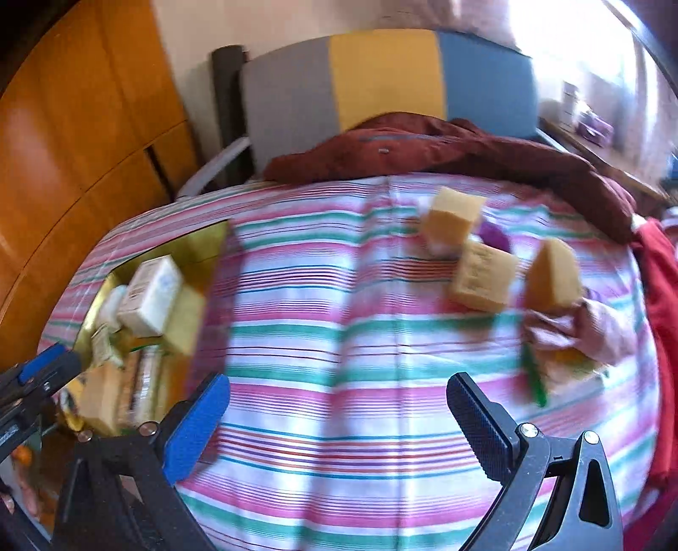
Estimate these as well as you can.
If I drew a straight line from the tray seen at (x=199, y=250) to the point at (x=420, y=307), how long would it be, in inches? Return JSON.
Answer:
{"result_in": 11.6}
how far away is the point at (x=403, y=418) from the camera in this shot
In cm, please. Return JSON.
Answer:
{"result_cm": 17.2}
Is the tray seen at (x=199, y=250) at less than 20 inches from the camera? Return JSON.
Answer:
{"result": true}
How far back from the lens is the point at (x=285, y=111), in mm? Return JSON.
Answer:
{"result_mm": 768}
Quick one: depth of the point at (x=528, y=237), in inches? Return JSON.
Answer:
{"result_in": 10.6}
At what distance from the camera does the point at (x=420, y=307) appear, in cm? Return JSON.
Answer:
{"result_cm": 23.1}
